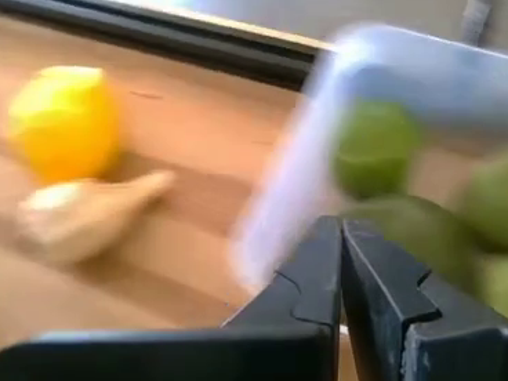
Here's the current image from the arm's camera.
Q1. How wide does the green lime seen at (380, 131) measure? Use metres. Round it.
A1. 0.03 metres.

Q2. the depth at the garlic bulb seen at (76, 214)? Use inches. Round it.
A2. 8 inches.

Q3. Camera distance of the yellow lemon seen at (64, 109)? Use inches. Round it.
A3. 8 inches.

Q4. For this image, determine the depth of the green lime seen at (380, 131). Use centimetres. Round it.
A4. 20 centimetres.

